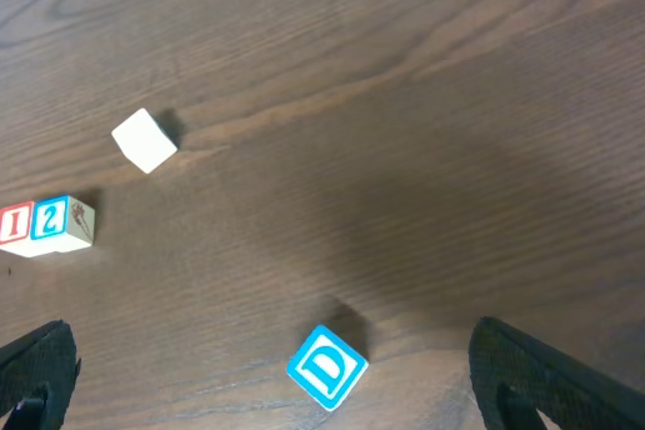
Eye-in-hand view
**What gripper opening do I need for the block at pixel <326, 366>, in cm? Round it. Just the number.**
3

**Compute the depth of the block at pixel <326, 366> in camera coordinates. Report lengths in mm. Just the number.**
199

